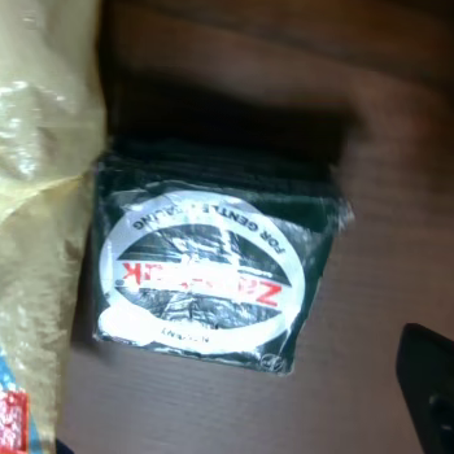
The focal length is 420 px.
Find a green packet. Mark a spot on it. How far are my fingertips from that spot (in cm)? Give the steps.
Where the fingertips would meet: pixel (176, 374), depth ≈ 9.5 cm
Green packet: pixel (221, 219), depth ≈ 10.4 cm
Forward = object depth - fingertip depth = 10.4 - 9.5 = 0.9 cm
Right of the fingertips ≈ 1.1 cm
Down from the fingertips ≈ -3.5 cm
Total distance = sqrt(forward^2 + right^2 + down^2) = sqrt(0.9^2 + 1.1^2 + (-3.5)^2) = 3.8 cm
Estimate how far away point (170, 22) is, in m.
0.11
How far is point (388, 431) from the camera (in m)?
0.17
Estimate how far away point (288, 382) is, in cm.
16.2
